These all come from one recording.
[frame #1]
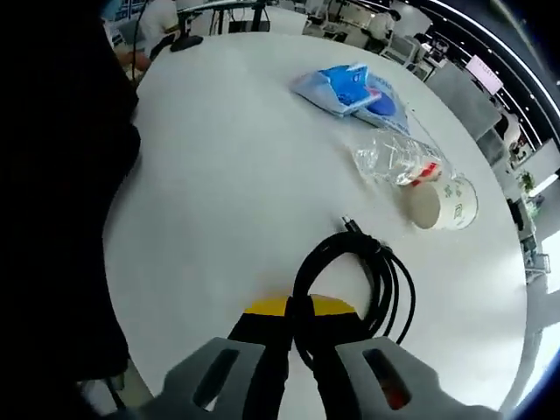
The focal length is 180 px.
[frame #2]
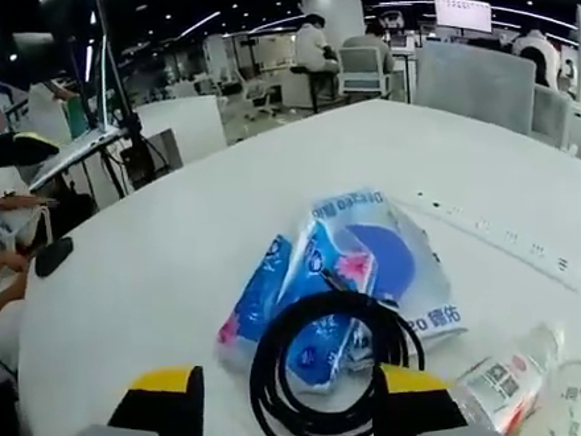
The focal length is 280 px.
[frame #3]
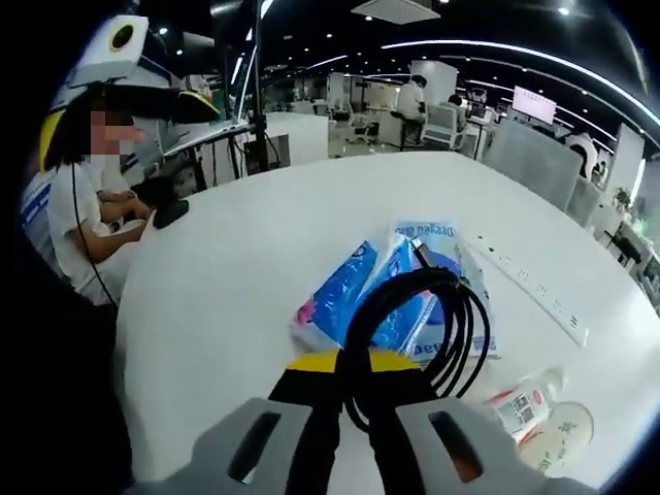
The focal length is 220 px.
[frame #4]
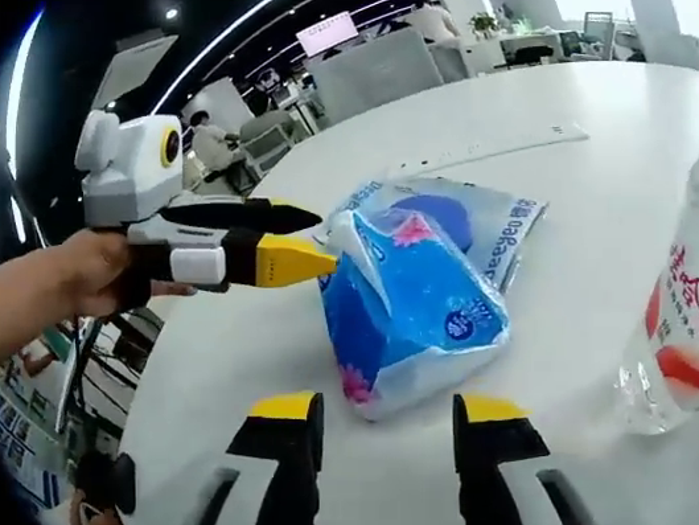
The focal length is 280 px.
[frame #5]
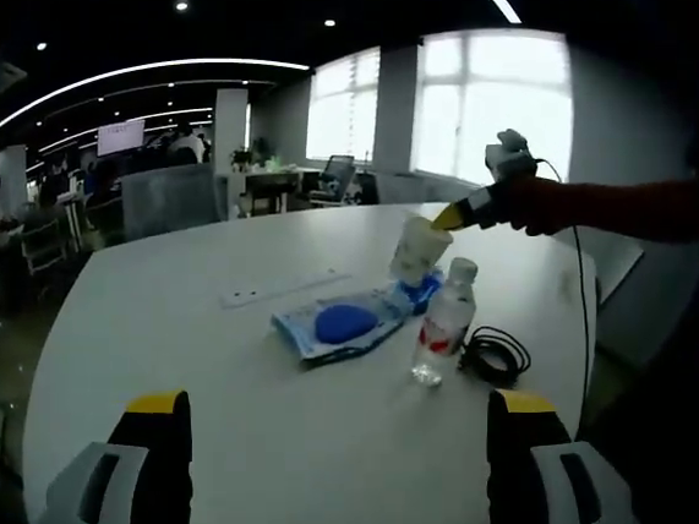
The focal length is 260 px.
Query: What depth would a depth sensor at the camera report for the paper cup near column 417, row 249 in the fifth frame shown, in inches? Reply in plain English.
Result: The paper cup near column 417, row 249 in the fifth frame shown appears at a camera distance of 13.3 in.
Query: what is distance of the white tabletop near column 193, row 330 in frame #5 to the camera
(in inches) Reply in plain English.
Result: The camera is separated from the white tabletop near column 193, row 330 in frame #5 by 14.7 in.
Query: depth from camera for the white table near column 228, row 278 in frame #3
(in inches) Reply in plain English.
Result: The white table near column 228, row 278 in frame #3 appears at a camera distance of 9.9 in.
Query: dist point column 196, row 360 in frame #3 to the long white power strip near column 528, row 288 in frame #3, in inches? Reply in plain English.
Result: The straight-line distance between point column 196, row 360 in frame #3 and the long white power strip near column 528, row 288 in frame #3 is 17.4 in.
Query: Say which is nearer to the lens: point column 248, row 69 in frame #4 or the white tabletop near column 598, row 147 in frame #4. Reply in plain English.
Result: Comparing point column 248, row 69 in frame #4 with the white tabletop near column 598, row 147 in frame #4, the nearer to the camera is the white tabletop near column 598, row 147 in frame #4.
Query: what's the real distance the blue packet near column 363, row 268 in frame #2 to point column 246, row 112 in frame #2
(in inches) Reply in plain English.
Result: As the crow flies, the blue packet near column 363, row 268 in frame #2 to point column 246, row 112 in frame #2 is 169.1 in.
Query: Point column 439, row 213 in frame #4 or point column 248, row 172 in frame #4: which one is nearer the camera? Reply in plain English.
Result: Comparing how far point column 439, row 213 in frame #4 and point column 248, row 172 in frame #4 are from the camera, the nearer is point column 439, row 213 in frame #4.
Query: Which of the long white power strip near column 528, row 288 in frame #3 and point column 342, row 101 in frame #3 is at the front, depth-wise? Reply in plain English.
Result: Weighing the long white power strip near column 528, row 288 in frame #3 against point column 342, row 101 in frame #3 for camera distance, the nearer is the long white power strip near column 528, row 288 in frame #3.
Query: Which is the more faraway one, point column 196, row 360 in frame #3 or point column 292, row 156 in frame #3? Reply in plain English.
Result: Comparing point column 292, row 156 in frame #3 and point column 196, row 360 in frame #3, the more distant object is point column 292, row 156 in frame #3.
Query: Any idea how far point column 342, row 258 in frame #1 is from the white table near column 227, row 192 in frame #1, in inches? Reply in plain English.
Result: The distance separating point column 342, row 258 in frame #1 and the white table near column 227, row 192 in frame #1 is roughly 4.7 in.
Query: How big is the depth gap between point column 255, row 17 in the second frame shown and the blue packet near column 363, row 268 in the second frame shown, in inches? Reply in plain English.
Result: Compared with the blue packet near column 363, row 268 in the second frame shown, point column 255, row 17 in the second frame shown is farther from the lens by 180.3 in.
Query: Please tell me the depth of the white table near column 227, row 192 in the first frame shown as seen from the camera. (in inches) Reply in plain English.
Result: In camera coordinates, the white table near column 227, row 192 in the first frame shown has a depth of 6.2 in.
